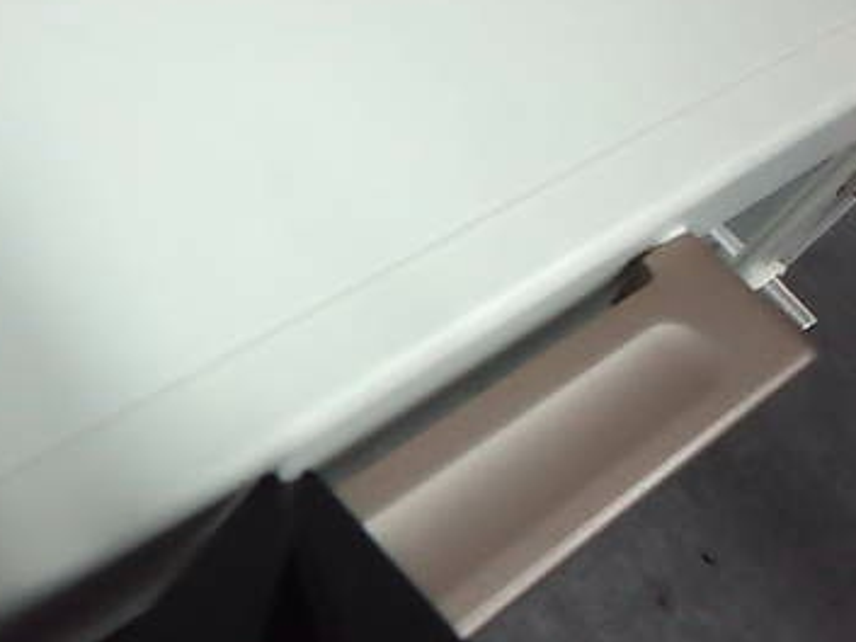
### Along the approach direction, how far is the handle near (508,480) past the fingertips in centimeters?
1.4

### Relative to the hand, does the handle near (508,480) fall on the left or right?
right

